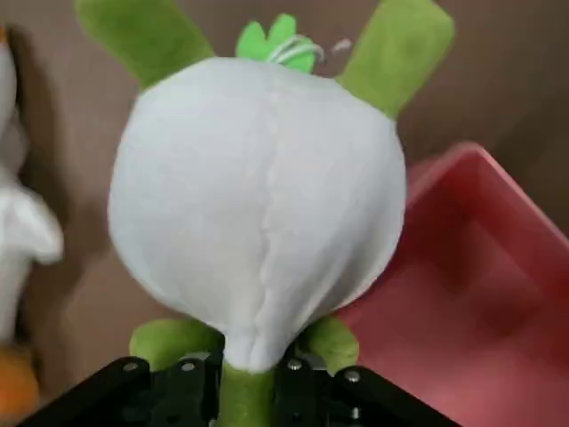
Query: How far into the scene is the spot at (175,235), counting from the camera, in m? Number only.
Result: 0.10
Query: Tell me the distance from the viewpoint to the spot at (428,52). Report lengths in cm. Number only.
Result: 10
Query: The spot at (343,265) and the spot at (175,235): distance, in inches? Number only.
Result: 2
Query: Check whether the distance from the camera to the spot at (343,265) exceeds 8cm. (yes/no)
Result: yes
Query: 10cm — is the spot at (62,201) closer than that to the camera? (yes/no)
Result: no
